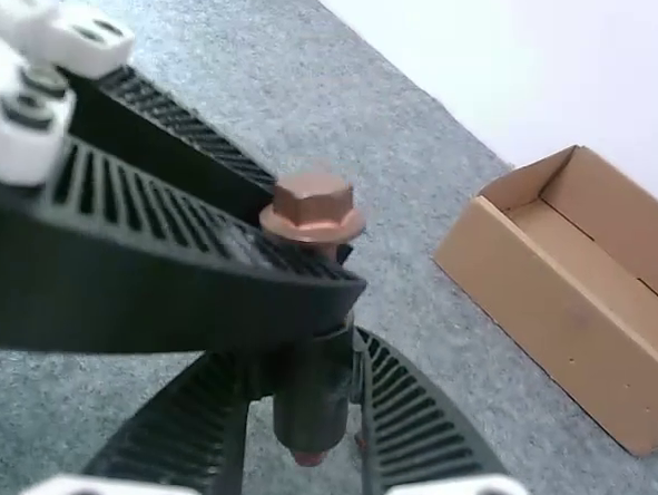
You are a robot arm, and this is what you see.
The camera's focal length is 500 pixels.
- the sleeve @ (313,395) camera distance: 0.11 meters.
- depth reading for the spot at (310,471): 0.26 meters.
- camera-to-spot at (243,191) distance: 0.10 meters.
